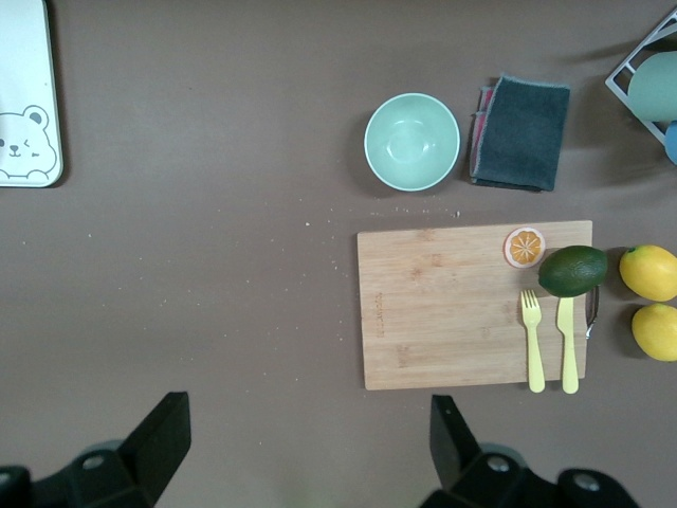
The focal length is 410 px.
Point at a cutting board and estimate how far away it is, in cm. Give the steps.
Position in the image: (440, 288)
Endpoints: (474, 227), (482, 384)
Size in the image = sqrt((482 - 474)^2 + (384 - 227)^2) = 157 px
Real size: about 23.7 cm
Depth = focal length * real size / size in the image = 410 * 23.7 / 157 = 61.9 cm
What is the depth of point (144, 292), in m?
0.610
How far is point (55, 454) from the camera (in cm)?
65.7
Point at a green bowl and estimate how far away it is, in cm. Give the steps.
Position in the image: (413, 138)
Endpoints: (412, 93), (412, 191)
Size in the image = 191 - 93 = 98 px
Real size: about 12.2 cm
Depth = focal length * real size / size in the image = 410 * 12.2 / 98 = 51.0 cm
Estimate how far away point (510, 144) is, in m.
0.547
